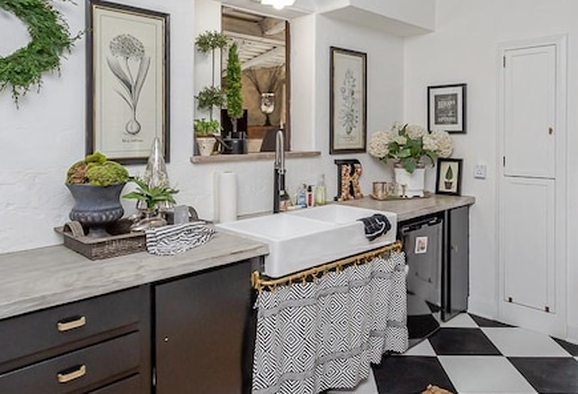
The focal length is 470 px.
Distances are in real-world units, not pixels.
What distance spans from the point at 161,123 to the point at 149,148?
0.46ft

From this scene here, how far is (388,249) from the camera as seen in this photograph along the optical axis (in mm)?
2704

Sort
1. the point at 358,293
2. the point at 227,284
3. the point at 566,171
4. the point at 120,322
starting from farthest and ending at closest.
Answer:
the point at 566,171 → the point at 358,293 → the point at 227,284 → the point at 120,322

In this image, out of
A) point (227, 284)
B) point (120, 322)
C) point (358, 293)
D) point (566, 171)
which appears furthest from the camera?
point (566, 171)

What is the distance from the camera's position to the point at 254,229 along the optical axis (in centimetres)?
255

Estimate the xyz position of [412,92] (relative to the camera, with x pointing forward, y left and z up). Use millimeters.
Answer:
(3901, -1031, 874)

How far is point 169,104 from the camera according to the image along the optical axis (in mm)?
2363

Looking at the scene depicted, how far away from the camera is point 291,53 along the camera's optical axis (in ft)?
10.6

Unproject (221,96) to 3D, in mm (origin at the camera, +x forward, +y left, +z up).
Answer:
(2763, 403, 599)

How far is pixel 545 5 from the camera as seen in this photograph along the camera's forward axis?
3158 millimetres

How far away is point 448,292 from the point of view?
3.47 meters

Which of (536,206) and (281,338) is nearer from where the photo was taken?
(281,338)

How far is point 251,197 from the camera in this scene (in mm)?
2831

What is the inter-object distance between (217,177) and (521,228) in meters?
2.22

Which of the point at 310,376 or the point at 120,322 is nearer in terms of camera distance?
the point at 120,322

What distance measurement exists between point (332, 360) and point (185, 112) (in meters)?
1.47

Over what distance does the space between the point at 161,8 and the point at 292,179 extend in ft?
4.37

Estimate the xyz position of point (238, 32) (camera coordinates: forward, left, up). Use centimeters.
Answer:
(312, 34, 111)

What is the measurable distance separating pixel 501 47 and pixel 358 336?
2309 millimetres

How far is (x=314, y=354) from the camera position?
225cm

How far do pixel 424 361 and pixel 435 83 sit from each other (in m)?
2.10

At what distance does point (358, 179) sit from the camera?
11.4 feet

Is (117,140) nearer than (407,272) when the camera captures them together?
Yes
